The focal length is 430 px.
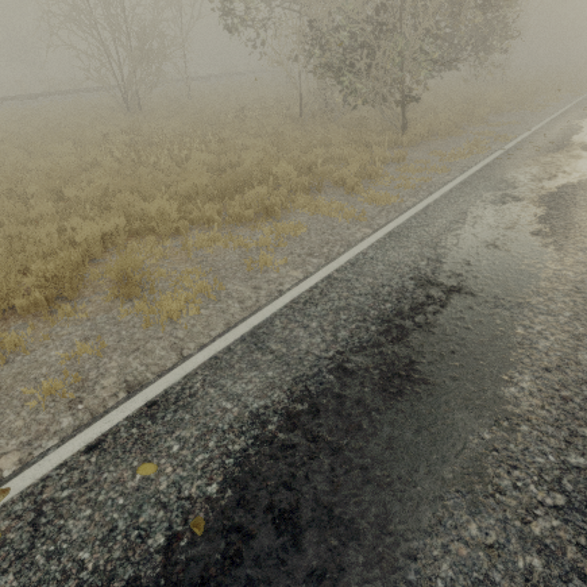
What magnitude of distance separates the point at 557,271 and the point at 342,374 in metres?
3.48

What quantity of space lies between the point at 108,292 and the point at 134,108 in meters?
18.8

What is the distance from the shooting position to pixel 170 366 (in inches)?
176

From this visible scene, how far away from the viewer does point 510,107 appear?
19.1 meters

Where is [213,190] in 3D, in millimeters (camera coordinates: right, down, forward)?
(-1803, -2317, 9403)

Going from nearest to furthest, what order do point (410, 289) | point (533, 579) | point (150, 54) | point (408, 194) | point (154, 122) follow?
point (533, 579), point (410, 289), point (408, 194), point (154, 122), point (150, 54)

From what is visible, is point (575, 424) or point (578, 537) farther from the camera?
point (575, 424)

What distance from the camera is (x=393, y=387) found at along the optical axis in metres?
3.96

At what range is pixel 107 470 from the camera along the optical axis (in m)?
3.26

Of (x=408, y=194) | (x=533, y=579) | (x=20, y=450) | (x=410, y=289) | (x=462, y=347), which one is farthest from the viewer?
(x=408, y=194)

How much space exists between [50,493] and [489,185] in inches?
361

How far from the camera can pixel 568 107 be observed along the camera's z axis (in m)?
18.6

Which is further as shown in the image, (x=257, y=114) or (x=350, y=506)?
(x=257, y=114)

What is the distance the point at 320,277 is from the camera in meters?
5.88

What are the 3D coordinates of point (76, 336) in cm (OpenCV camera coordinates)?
(-258, 50, 499)

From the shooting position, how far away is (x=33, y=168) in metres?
11.1

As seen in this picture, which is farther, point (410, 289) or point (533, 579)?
point (410, 289)

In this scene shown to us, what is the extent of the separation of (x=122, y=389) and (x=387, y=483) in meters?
2.59

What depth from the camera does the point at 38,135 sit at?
14.9 metres

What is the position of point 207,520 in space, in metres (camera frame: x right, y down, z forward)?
(-0.58, 1.47, 2.91)

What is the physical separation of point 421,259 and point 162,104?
2167cm

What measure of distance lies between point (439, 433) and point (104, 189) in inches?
351
